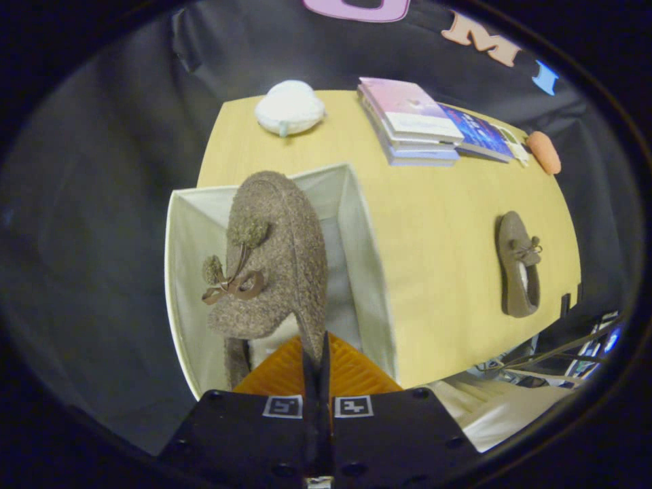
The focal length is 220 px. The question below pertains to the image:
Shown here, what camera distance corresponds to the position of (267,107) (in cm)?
35.1

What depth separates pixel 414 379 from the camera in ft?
0.961

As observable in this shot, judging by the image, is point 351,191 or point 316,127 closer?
point 351,191

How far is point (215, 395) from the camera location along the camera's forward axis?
0.058 m

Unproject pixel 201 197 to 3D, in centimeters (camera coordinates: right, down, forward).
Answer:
(-13.9, -6.2, 21.7)

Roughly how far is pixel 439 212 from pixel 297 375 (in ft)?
1.317

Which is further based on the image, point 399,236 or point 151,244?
point 151,244

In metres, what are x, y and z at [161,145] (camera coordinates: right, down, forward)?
(-0.466, -0.337, 0.447)

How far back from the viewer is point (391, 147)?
0.384 m

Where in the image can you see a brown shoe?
(519, 274)

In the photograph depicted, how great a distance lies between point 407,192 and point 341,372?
0.385 m

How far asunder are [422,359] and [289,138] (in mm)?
555

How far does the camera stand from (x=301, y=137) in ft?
1.412

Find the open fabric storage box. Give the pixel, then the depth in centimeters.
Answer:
(182, 272), 20.0 centimeters

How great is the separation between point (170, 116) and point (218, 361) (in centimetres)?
70.4

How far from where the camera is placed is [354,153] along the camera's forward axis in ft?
1.378

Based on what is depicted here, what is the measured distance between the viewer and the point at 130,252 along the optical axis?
0.375 m

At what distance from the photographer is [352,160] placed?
41.4 centimetres

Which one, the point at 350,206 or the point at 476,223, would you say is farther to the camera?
the point at 476,223
